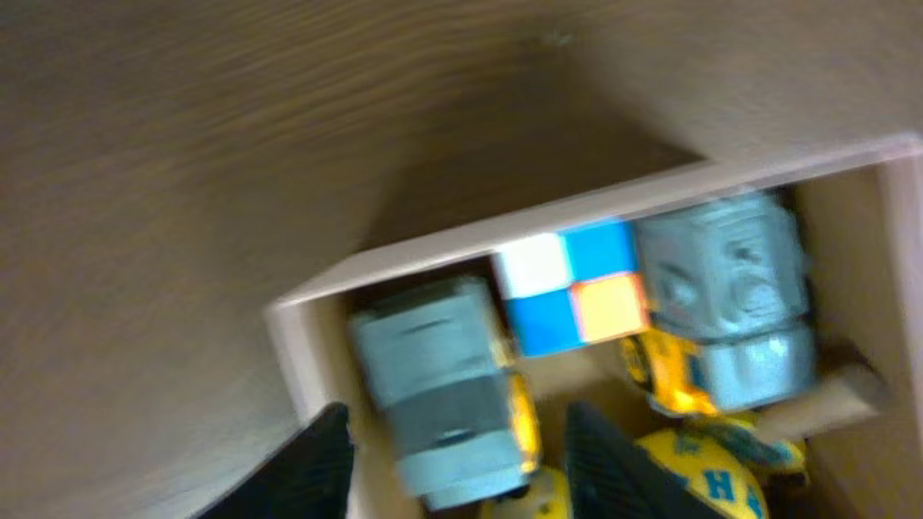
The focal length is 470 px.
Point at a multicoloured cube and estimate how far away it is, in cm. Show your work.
Pixel: (571, 290)
Edges: (506, 302), (634, 274)
Apparent span = sqrt((634 - 506)**2 + (302 - 274)**2) = 131 px
Real span ~ 5.1 cm
Depth = focal length * real span / apparent span = 470 * 5.1 / 131 = 18.3 cm
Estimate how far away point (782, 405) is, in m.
0.187
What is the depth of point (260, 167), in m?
0.228
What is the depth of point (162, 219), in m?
0.231
